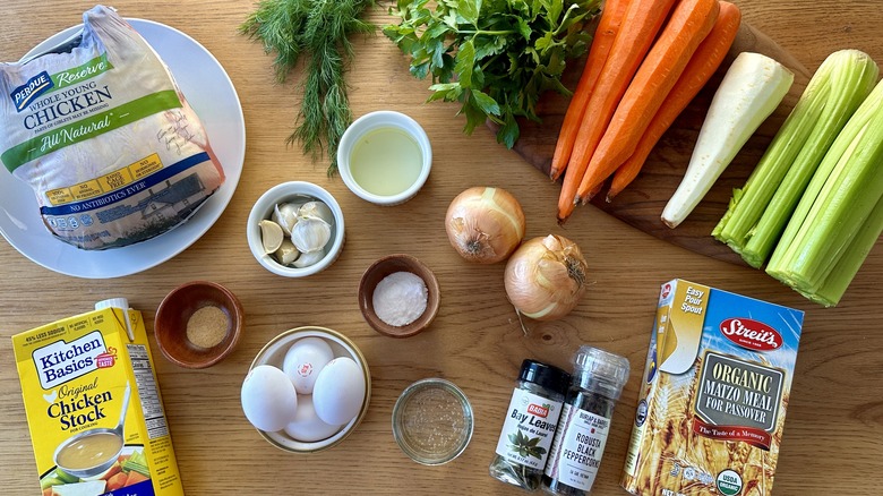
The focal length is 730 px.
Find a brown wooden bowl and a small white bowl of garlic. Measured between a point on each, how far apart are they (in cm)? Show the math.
Brown wooden bowl: pixel (181, 316), depth ~ 67.9 cm
Small white bowl of garlic: pixel (296, 229), depth ~ 64.3 cm
Offset in the image plane ~ 13.9 cm
Depth offset = 67.9 - 64.3 = 3.6 cm
Distance = sqrt(offset in the image plane**2 + depth offset**2) = sqrt(13.9**2 + 3.6**2) = 14.4 cm
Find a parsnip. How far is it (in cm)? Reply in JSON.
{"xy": [728, 127], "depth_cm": 62.6}
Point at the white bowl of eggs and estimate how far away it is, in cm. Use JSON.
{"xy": [307, 390], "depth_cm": 63.3}
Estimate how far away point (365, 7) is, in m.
0.694
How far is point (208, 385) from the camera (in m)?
0.679
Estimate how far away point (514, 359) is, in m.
0.664
